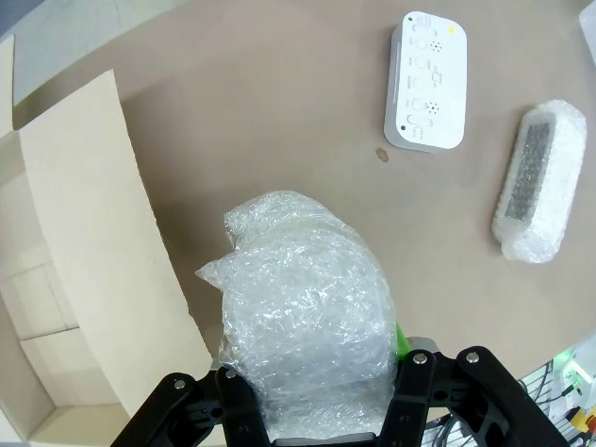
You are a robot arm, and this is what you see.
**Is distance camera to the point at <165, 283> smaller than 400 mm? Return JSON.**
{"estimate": true}

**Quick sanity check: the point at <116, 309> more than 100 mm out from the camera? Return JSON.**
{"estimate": true}

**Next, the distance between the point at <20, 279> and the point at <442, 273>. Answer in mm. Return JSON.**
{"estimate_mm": 552}

